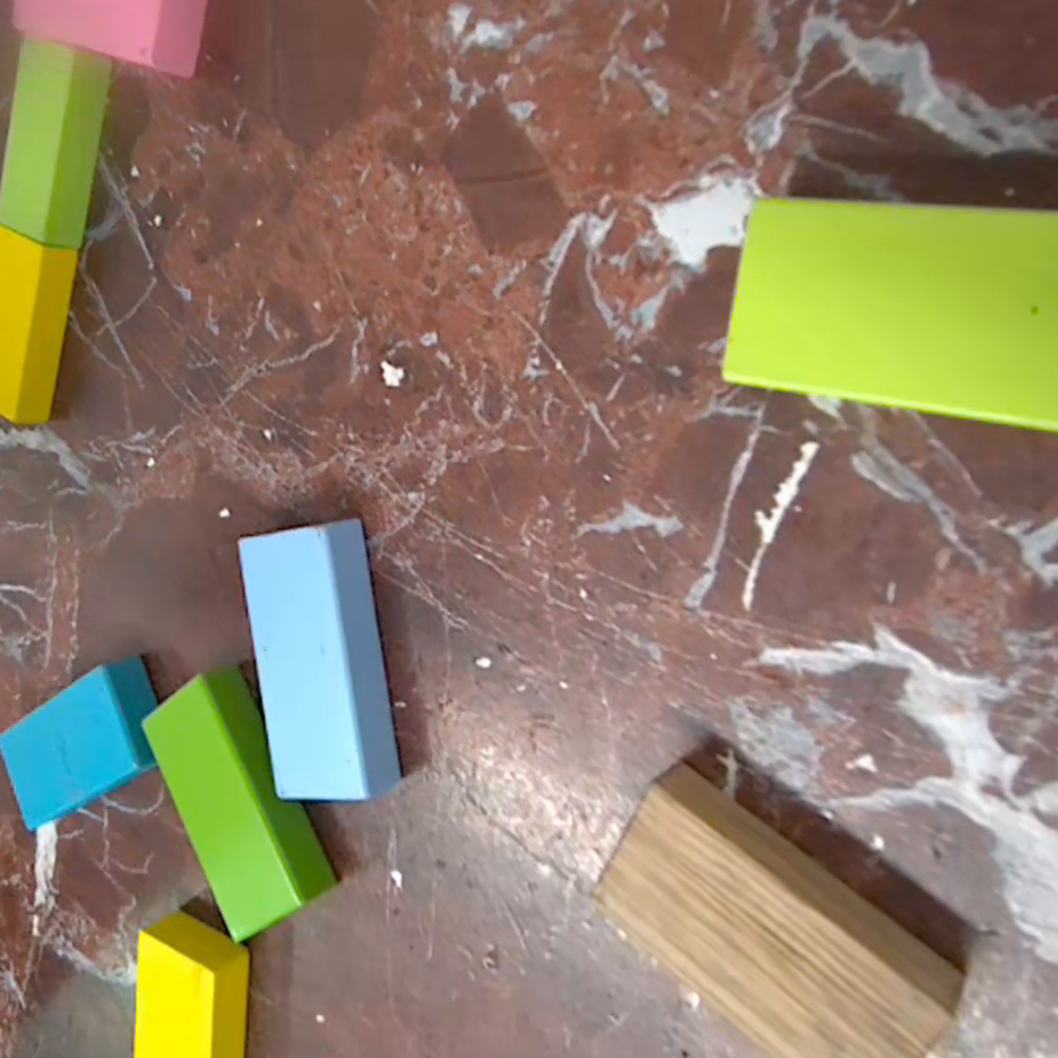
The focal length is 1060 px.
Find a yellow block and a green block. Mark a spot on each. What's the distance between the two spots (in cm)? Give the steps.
Yellow block: at (26, 327), depth ≈ 30.8 cm
Green block: at (54, 141), depth ≈ 29.3 cm
Gap in the image plane ≈ 4.7 cm
Depth gap = 30.8 - 29.3 = 1.5 cm
Distance = √(gap in the image plane² + depth gap²) = √(4.7² + 1.5²) = 4.9 cm
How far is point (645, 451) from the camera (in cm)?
21.4
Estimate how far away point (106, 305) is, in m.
0.305
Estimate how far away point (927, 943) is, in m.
0.191
